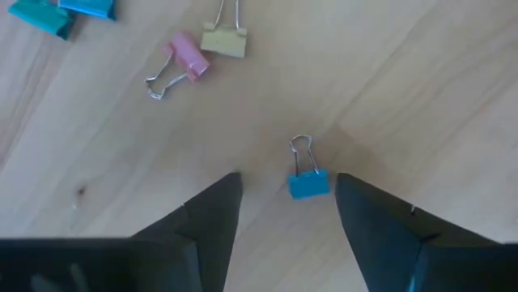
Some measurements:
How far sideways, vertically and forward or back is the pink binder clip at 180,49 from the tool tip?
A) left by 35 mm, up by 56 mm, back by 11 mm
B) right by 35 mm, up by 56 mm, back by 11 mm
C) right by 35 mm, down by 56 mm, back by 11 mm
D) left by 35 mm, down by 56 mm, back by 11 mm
A
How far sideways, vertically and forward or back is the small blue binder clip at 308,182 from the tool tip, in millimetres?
Right by 7 mm, up by 11 mm, back by 13 mm
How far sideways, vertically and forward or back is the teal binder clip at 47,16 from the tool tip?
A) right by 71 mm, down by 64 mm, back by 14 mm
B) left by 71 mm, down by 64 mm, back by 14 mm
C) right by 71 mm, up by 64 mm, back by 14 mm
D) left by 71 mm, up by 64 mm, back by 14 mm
D
